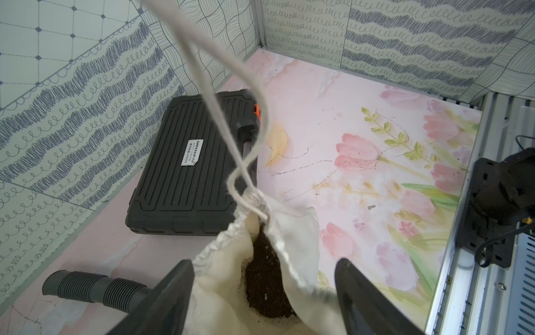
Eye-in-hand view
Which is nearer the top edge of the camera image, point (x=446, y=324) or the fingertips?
The fingertips
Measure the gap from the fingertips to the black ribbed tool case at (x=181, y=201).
Roughly 35.0 cm
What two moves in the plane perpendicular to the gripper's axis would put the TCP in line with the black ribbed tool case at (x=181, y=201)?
Left 17.5 cm; down 15.9 cm
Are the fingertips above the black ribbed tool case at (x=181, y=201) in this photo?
No
